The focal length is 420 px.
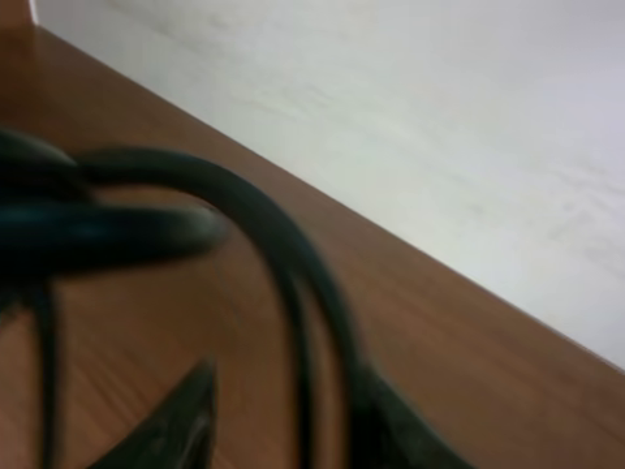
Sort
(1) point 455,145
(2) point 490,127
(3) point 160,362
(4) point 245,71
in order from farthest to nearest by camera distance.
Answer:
(4) point 245,71
(1) point 455,145
(2) point 490,127
(3) point 160,362

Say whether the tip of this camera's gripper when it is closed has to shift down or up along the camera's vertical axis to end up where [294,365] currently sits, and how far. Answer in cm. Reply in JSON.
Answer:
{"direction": "down", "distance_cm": 9.8}

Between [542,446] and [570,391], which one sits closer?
[542,446]

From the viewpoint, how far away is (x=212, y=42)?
2.101 ft

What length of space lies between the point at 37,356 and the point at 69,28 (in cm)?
73.0

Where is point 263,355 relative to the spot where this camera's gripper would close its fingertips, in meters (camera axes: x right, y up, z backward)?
(-0.045, -0.088, -0.335)

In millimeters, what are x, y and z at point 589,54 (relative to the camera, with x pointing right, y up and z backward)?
(262, 171, -411)

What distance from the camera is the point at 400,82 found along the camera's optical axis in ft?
1.699

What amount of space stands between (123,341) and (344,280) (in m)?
0.264

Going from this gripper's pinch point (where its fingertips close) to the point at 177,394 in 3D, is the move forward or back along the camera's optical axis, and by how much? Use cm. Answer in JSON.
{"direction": "back", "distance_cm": 2.0}

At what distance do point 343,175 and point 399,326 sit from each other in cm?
23.7

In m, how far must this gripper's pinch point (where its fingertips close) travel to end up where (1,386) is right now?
0.371

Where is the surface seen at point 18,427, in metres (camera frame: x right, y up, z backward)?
(-0.236, -0.156, -0.325)

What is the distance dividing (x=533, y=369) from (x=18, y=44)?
1.025 m

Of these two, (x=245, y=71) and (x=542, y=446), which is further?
(x=245, y=71)

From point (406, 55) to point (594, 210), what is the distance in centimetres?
26.9

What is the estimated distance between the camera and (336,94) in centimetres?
57.0

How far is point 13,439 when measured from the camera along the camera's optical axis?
318mm

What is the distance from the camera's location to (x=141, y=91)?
2.499 feet

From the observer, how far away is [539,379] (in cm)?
49.3

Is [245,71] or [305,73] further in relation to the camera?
[245,71]

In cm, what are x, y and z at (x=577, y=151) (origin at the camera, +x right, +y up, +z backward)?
(27.6, 8.7, -45.4)

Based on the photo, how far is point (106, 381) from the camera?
36.9 centimetres

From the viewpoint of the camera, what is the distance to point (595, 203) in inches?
18.36

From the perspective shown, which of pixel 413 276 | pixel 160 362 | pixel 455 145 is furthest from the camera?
pixel 413 276

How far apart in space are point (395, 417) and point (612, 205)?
497mm

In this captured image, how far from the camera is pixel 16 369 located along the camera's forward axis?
1.167 feet
